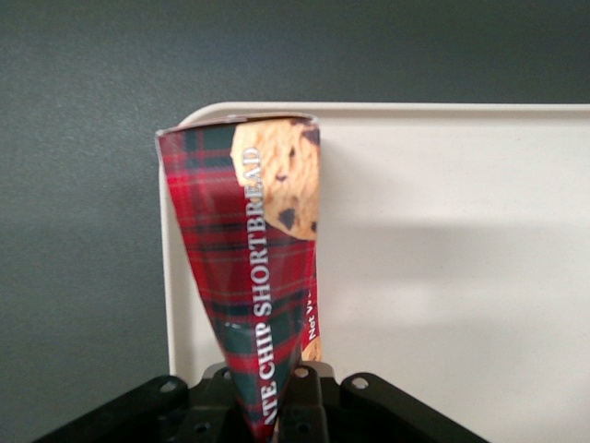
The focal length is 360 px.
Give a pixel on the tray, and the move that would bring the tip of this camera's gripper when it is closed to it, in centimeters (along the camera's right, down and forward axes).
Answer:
(460, 277), offset (9.8, -2.6, 2.3)

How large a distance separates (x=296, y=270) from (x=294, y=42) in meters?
0.124

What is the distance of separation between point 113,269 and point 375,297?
0.433ft

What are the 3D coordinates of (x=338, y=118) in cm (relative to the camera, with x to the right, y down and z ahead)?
(2.0, -5.3, 17.5)

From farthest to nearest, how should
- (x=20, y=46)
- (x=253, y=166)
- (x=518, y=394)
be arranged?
(x=518, y=394) → (x=20, y=46) → (x=253, y=166)

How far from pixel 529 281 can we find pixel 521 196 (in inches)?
1.82

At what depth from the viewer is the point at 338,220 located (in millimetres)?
180

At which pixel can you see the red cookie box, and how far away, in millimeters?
(250, 267), 89 millimeters

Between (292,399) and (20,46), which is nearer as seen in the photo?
(292,399)

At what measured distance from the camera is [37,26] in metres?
0.162

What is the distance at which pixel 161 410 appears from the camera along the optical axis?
10.1 centimetres

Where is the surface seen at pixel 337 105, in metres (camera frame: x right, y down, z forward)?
(0.019, -0.057, 0.169)

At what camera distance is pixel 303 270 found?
0.098 meters

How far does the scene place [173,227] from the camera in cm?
17.4

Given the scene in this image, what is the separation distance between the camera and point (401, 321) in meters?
0.187

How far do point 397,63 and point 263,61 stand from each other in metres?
0.066

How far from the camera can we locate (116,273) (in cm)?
17.5

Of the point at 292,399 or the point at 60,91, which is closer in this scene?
the point at 292,399

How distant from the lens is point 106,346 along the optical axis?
17.8 centimetres
